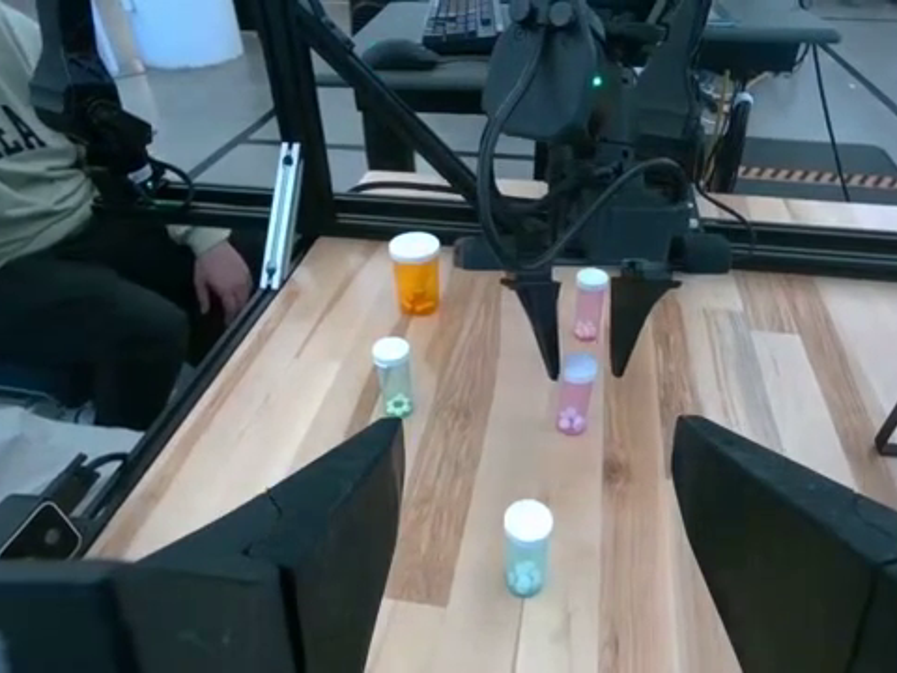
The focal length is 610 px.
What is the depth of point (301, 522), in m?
0.067
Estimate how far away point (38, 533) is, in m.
0.339
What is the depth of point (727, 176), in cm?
131.8
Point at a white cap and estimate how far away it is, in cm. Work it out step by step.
Position in the image: (412, 245)
Edges: (389, 247), (438, 247)
Apparent size = 438 - 389 = 49 px
Physical size ≈ 4.4 cm
Depth = focal length · physical size / apparent size = 610 · 4.4 / 49 = 54.8 cm
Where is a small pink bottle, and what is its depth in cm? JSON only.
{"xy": [578, 374], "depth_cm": 41.8}
